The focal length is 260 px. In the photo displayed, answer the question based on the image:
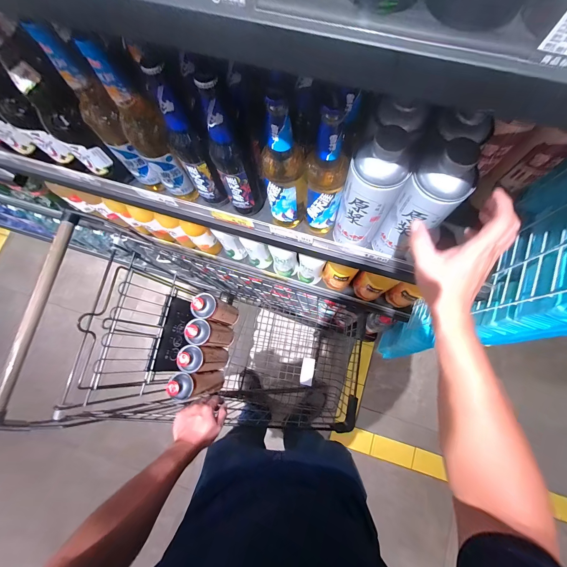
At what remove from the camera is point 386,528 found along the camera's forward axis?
930 millimetres

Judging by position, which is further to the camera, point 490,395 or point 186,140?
point 186,140

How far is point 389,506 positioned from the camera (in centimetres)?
95.7

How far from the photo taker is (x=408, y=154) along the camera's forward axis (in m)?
0.341

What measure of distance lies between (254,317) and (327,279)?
664 millimetres

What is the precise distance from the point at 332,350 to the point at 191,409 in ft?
2.399

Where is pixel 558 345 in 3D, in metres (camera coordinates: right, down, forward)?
(1.617, 0.366, 1.457)

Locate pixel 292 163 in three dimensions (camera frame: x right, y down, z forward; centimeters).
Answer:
(1.4, -17.4, 39.3)

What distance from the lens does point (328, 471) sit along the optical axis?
1.560ft

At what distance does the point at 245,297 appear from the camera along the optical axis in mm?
996

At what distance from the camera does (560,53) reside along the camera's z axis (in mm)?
159

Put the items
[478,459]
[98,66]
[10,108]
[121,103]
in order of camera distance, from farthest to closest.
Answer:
[10,108] > [121,103] > [98,66] > [478,459]

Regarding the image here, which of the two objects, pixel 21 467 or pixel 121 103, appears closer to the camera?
pixel 121 103

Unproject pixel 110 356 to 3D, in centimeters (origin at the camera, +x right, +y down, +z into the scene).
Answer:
(-39.7, 17.1, 61.3)

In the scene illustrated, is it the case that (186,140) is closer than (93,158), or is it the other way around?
(186,140)

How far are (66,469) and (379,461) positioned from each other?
1248 mm

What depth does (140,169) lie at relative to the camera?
0.532 metres

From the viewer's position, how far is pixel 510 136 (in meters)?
0.382

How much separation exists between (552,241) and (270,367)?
1.181 m

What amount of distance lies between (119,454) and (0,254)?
1307 mm

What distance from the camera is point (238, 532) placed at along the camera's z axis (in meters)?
0.426

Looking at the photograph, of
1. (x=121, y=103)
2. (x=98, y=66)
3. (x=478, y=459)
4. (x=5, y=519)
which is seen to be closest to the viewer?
(x=478, y=459)

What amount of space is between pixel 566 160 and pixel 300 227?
0.445 m
